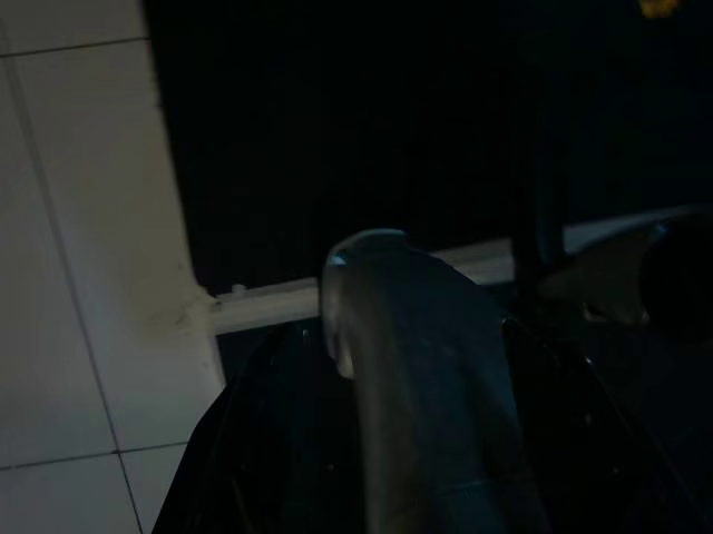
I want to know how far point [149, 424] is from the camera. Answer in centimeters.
about 59.1 cm
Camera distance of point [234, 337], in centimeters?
about 55.3 cm
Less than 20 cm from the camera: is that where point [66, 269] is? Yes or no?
no
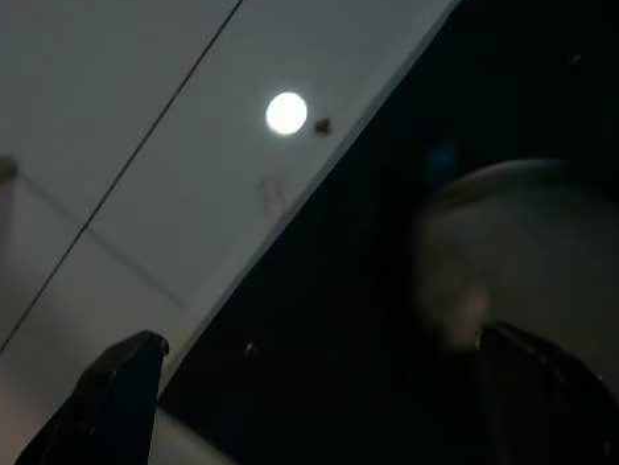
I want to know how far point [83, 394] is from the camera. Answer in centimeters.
about 7.9 cm
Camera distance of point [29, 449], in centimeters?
about 6.9 cm
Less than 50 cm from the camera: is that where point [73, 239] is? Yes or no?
no
